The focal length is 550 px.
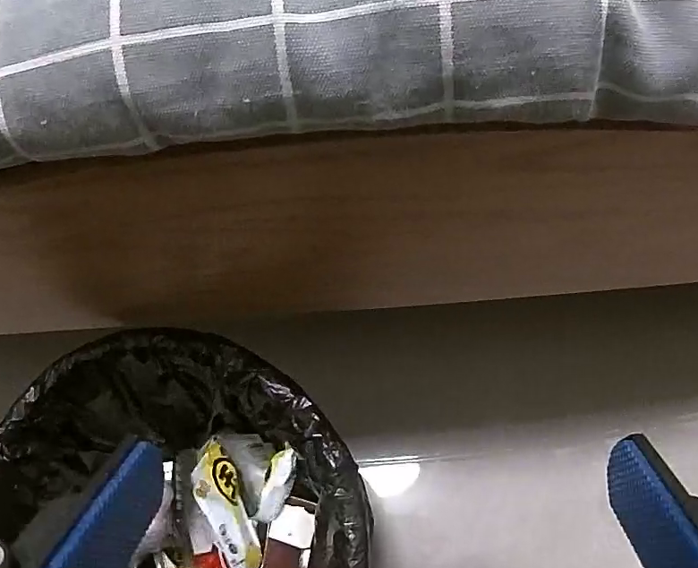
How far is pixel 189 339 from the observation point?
0.353 metres

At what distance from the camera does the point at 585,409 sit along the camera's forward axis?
549 mm

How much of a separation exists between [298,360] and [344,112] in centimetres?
45.8

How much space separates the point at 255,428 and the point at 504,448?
27.5 cm

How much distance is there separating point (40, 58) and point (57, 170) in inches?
3.08

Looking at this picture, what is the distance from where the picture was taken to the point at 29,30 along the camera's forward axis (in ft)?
0.467

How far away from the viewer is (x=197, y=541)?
0.435 meters

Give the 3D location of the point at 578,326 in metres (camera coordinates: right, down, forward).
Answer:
(0.260, 0.048, 0.588)

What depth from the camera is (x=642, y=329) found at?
1.898 feet

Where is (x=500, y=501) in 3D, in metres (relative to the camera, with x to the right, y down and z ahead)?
(0.153, 0.223, 0.519)

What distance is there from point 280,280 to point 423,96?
6.88 inches

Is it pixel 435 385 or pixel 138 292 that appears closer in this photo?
pixel 138 292

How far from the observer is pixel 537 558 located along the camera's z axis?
49.1cm

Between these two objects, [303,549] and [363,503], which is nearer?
[363,503]

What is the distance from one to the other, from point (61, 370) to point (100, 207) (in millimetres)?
175

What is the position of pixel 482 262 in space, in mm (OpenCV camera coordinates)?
(75, -12, 302)

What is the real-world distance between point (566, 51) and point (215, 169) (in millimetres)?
142

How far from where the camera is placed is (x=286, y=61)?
0.151 metres

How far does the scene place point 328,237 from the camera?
27.5 cm

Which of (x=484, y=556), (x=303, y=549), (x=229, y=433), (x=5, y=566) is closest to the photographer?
(x=5, y=566)

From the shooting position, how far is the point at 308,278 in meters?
0.314

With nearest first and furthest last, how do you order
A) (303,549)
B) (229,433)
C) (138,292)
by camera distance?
(138,292)
(303,549)
(229,433)

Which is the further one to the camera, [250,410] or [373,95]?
[250,410]
